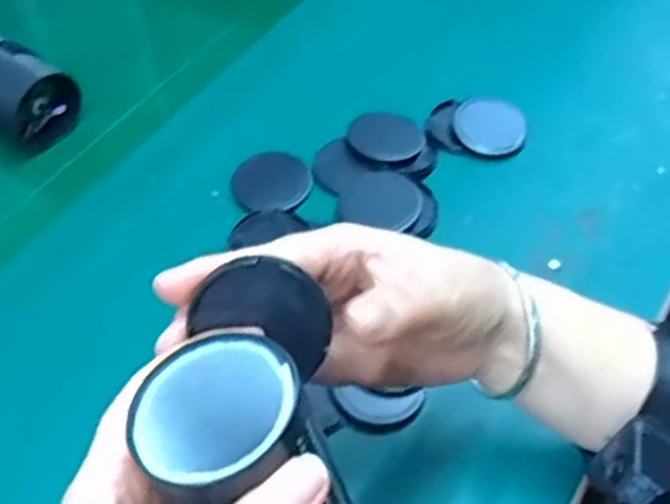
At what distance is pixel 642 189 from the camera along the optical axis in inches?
20.80

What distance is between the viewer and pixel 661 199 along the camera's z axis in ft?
1.691

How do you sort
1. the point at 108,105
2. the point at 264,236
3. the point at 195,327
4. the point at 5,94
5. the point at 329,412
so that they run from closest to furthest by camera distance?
the point at 195,327
the point at 329,412
the point at 264,236
the point at 5,94
the point at 108,105

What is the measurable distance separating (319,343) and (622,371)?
140mm

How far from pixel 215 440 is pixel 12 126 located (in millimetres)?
346

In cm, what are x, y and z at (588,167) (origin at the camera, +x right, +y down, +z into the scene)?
(17.0, -5.7, 54.4)

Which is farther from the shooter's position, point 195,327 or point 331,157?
point 331,157

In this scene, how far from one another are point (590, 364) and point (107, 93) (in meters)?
2.156

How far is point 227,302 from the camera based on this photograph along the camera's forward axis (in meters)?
0.296

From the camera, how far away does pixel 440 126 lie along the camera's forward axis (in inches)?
21.92

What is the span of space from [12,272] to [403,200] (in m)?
0.246

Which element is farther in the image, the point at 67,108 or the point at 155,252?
the point at 67,108

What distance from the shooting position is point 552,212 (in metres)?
0.514

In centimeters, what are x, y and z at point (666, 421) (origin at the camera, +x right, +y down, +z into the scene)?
(14.0, 7.1, 34.7)

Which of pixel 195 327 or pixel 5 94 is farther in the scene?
pixel 5 94

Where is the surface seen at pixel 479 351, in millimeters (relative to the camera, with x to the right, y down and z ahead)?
(61, 42, 347)

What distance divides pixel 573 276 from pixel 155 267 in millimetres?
256

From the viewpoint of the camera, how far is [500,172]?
53.3 centimetres

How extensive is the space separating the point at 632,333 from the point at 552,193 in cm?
18.0

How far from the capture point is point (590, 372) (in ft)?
1.151

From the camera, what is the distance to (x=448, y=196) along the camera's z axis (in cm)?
51.8

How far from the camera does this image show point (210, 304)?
0.971 feet

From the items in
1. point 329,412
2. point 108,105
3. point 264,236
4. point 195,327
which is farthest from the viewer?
point 108,105
